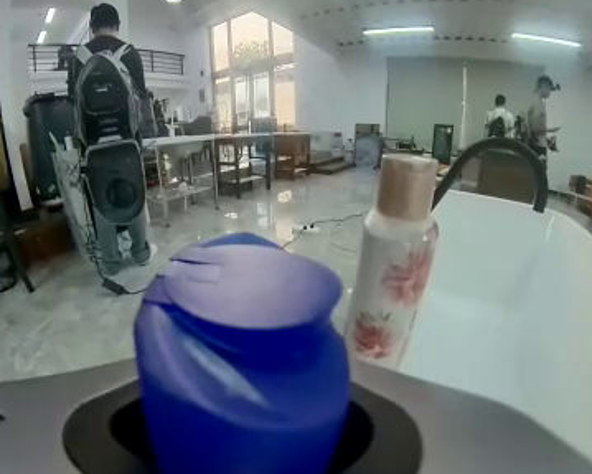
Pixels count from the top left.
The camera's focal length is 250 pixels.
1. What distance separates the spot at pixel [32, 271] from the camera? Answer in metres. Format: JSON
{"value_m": 1.227}
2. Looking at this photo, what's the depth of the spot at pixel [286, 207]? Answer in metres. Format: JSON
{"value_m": 2.694}
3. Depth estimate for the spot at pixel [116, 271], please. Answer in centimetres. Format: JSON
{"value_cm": 140.0}
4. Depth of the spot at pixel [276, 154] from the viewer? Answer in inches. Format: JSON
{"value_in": 162.1}
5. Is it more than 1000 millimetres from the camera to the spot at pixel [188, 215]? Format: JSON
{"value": true}
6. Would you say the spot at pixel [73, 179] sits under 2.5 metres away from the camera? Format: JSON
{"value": true}
